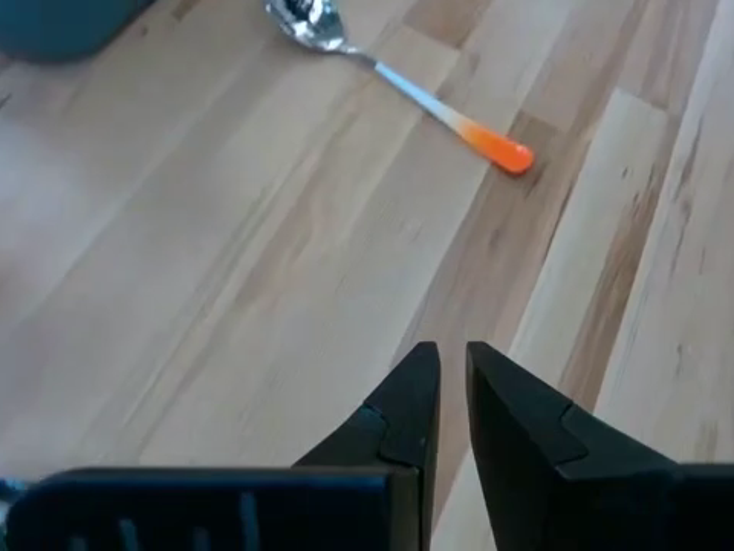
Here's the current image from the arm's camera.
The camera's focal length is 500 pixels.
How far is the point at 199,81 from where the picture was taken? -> 25.2cm
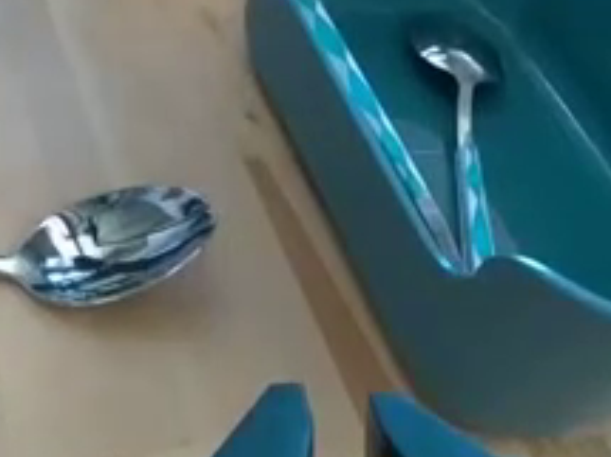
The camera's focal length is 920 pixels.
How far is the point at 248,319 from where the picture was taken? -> 25.6cm
